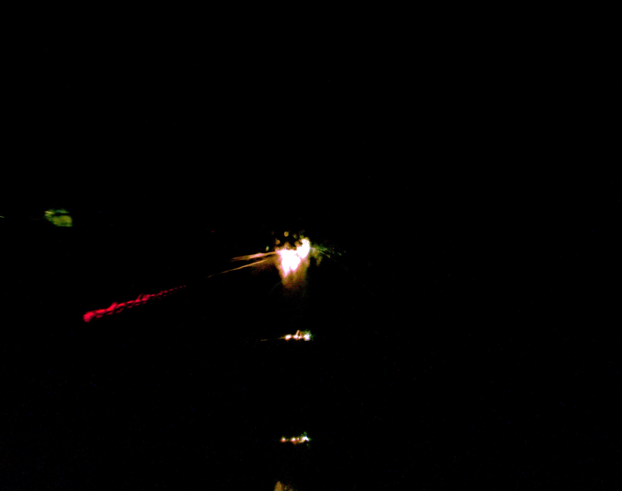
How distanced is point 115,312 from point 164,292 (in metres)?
0.84

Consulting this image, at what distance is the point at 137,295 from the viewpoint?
3.02 meters

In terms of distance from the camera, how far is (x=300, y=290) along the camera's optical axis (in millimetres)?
7887

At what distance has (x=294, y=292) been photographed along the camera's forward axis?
25.1 feet

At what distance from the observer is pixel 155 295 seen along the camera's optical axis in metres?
3.29

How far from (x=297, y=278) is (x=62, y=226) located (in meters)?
7.79

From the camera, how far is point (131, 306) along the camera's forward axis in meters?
2.84

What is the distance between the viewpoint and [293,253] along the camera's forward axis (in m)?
33.6

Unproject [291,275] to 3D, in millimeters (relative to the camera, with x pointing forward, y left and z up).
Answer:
(11912, 1242, -1585)

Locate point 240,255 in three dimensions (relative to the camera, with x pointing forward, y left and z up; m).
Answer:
(19.86, 6.42, -0.94)

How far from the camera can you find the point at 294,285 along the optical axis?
8981 millimetres

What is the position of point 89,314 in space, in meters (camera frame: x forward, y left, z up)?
(2.34, 2.28, -0.70)

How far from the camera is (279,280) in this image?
1023cm

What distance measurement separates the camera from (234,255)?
726 inches
